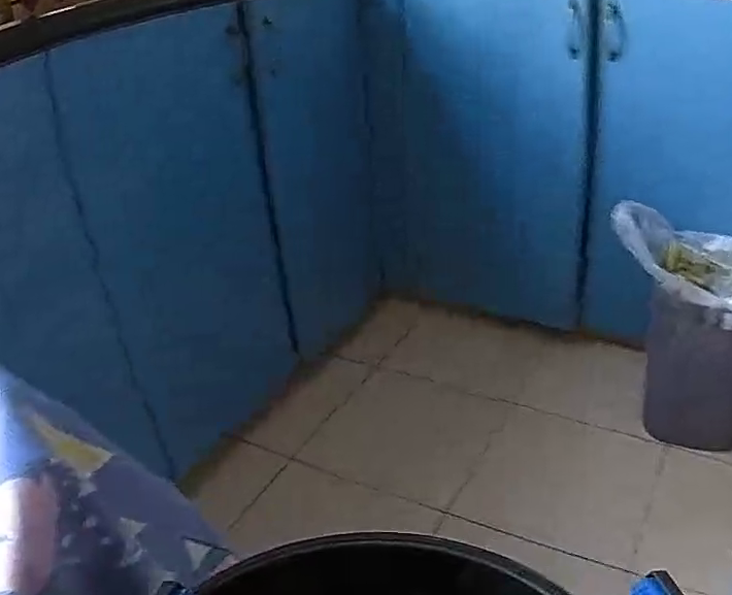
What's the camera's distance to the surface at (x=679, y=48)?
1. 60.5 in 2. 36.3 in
2. 36.3 in
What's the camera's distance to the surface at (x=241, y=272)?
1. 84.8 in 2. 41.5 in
2. 41.5 in
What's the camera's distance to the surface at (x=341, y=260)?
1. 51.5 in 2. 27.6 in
1. 51.5 in
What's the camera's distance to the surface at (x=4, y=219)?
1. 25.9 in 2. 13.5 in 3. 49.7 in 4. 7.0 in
1. 25.9 in
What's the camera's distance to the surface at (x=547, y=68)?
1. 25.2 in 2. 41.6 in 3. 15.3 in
2. 41.6 in
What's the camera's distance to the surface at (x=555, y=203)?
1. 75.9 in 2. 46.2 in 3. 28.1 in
2. 46.2 in
